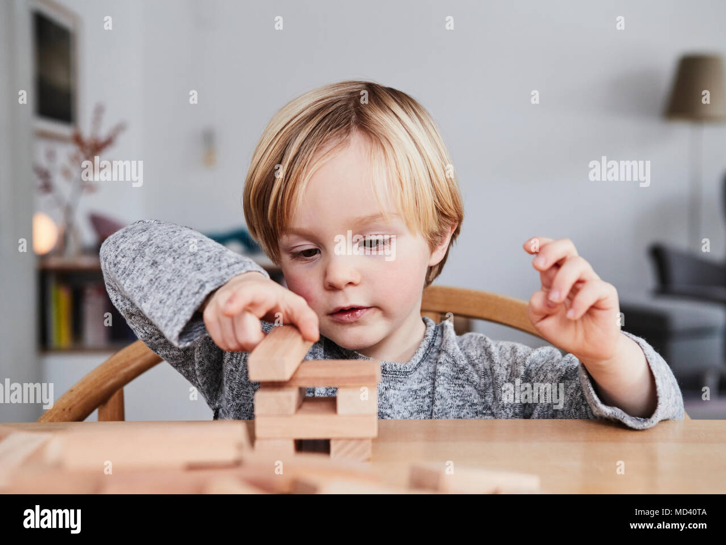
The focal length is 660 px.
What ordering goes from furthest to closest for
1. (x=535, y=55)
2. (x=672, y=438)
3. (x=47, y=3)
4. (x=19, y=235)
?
1. (x=535, y=55)
2. (x=47, y=3)
3. (x=19, y=235)
4. (x=672, y=438)

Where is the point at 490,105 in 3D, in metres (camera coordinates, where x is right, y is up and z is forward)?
(0.84, 1.11, 4.36)

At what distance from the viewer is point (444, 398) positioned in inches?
35.9

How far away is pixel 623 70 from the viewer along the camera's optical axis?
432cm

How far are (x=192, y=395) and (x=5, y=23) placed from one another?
8.22ft

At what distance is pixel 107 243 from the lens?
78cm

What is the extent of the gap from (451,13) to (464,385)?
12.7 feet

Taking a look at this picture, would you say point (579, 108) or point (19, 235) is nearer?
point (19, 235)

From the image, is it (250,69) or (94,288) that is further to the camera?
(250,69)

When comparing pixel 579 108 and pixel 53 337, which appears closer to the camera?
pixel 53 337

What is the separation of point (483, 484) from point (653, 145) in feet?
14.5

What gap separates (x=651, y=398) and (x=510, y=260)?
3824 mm

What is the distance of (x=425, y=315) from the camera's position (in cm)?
117

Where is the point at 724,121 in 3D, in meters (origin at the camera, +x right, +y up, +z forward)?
(2.19, 0.91, 4.00)

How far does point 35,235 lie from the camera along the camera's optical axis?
3.15 meters

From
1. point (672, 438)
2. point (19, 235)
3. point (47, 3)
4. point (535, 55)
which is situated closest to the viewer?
point (672, 438)

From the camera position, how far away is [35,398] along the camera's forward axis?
3368 millimetres

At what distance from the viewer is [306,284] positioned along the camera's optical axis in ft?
2.66

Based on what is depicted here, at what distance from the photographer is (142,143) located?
466cm

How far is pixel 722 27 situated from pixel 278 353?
4.74 meters

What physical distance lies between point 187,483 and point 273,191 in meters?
0.50

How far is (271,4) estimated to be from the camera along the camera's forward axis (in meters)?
4.44

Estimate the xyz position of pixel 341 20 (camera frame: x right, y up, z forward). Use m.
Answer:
(-0.14, 1.67, 4.38)
